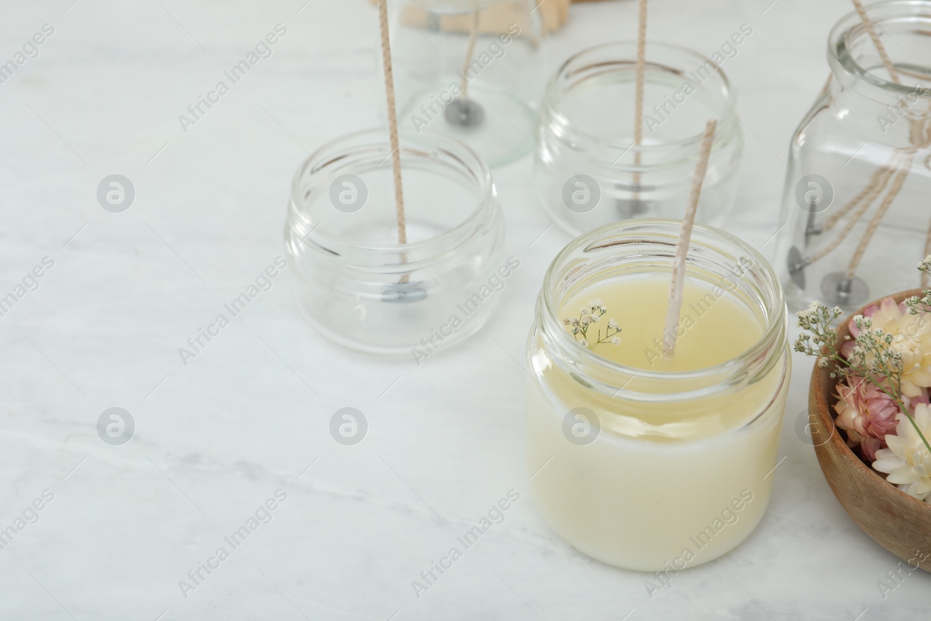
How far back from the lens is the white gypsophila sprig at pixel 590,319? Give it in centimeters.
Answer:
Approximately 40.6cm.
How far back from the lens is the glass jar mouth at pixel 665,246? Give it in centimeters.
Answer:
Approximately 42.5cm.
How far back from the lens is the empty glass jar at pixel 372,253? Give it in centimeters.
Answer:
Approximately 47.0cm.
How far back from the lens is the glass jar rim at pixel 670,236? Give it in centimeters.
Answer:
Approximately 42.1cm.
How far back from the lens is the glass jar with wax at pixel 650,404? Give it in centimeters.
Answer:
Approximately 38.4cm.
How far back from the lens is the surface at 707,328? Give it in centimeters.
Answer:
Approximately 41.8cm.
